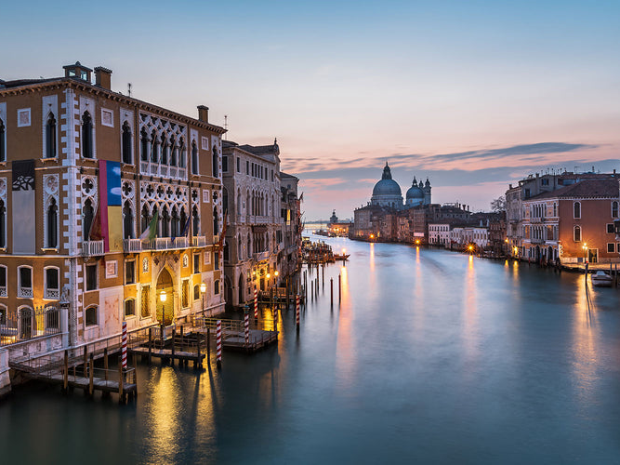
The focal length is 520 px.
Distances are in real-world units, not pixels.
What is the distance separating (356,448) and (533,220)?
63.7 m

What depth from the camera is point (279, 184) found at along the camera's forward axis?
1756 inches

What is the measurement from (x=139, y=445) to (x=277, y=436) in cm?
367

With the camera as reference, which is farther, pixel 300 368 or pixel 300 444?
pixel 300 368

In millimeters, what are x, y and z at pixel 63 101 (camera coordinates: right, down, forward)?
(-9308, -4933, 19580)

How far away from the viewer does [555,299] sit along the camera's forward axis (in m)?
39.8

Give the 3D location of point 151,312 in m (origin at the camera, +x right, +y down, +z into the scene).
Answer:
(-7.27, 3.66, 23.88)

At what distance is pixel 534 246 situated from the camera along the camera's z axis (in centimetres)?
7212

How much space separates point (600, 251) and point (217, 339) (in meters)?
54.2

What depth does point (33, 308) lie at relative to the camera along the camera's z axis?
65.9 ft

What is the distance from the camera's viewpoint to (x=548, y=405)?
16.8 m

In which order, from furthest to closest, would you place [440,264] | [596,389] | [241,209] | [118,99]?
[440,264] → [241,209] → [118,99] → [596,389]

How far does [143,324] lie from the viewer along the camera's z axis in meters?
23.3

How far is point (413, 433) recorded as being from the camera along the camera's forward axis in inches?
577

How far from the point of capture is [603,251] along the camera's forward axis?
60027 mm

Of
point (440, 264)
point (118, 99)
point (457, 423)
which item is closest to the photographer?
point (457, 423)

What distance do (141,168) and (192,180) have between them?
421 centimetres

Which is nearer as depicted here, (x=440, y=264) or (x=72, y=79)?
(x=72, y=79)

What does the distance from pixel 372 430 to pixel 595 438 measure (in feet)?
19.9

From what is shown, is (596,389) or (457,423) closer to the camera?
(457,423)

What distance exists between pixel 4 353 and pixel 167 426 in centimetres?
636

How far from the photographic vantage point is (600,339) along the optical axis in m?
26.0

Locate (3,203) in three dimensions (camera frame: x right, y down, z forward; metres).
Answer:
(-12.36, -1.18, 20.86)
